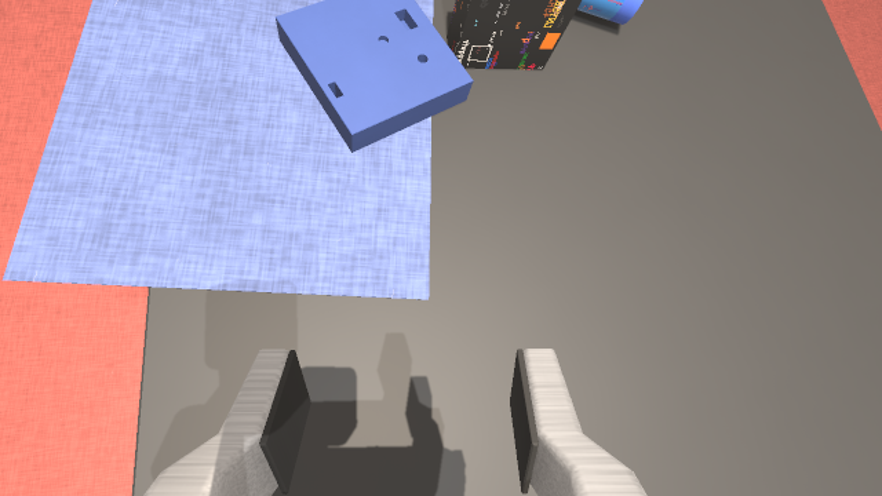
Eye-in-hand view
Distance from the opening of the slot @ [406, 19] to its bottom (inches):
0.5 inches
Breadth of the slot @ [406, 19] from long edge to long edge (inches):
0.4 inches
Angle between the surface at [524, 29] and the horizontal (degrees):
90°
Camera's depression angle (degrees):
69°
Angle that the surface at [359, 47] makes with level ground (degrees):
0°
